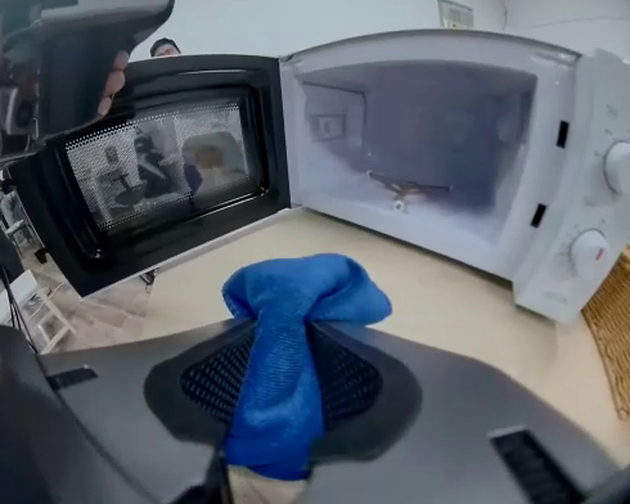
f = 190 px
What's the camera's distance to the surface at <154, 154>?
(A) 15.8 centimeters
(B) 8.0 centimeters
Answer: A
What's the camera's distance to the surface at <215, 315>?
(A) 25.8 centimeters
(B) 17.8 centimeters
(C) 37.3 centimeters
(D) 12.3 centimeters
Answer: B
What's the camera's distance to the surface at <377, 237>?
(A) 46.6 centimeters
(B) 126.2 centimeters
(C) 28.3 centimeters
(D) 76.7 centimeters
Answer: C
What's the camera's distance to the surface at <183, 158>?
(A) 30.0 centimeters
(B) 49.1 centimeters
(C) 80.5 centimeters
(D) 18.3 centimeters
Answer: D
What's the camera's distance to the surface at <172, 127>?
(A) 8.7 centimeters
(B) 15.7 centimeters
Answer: B
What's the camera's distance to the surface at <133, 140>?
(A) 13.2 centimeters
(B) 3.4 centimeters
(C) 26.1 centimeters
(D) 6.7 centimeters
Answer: A
